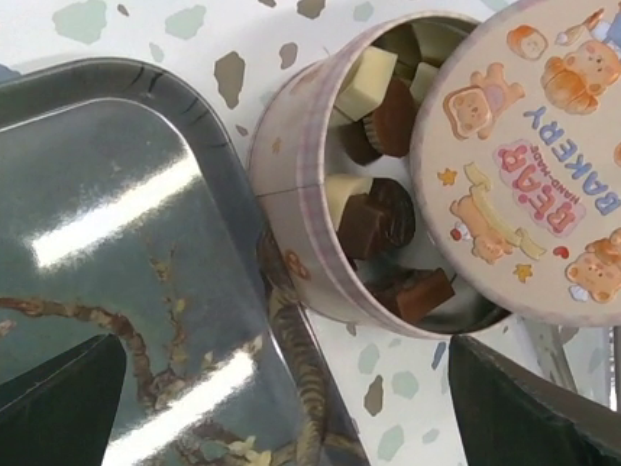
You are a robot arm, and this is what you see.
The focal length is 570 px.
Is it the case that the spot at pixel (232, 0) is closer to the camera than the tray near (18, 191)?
no

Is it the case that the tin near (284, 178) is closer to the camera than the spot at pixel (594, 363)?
yes

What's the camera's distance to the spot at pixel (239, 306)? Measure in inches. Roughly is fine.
About 10 in.

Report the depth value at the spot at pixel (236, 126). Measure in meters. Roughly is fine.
Looks like 0.25 m.

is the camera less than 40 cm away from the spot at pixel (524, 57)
yes

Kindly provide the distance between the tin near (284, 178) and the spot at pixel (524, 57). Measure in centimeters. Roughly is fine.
10 cm

